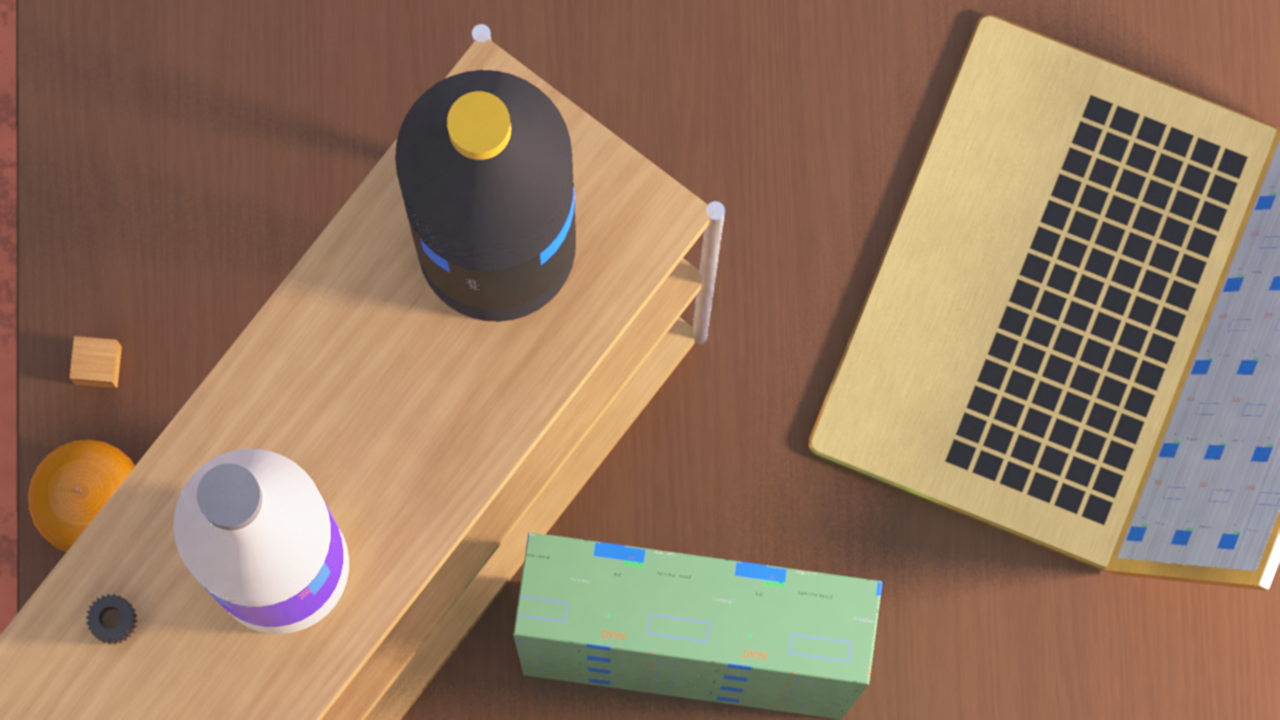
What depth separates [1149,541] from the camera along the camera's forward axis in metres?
2.632

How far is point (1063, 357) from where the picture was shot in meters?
2.691

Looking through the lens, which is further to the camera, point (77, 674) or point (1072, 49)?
point (1072, 49)

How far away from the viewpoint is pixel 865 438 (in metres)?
2.682

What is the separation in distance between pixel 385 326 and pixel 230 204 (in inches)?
18.54

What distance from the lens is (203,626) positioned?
2.244 meters

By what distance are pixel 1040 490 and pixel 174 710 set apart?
68.3cm

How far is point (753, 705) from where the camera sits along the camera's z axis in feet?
8.697

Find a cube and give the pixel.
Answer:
[95,362]

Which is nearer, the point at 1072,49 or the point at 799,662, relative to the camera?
the point at 799,662

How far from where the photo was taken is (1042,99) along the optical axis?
2718 mm

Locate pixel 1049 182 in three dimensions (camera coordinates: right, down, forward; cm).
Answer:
(26.9, -11.6, 270.9)

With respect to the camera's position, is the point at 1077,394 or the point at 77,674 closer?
the point at 77,674

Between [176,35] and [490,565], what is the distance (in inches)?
16.24

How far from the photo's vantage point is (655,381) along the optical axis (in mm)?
2681

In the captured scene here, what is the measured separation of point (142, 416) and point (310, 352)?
450mm

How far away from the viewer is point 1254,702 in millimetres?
2668

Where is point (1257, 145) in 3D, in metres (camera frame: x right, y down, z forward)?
(0.406, -0.141, 2.714)
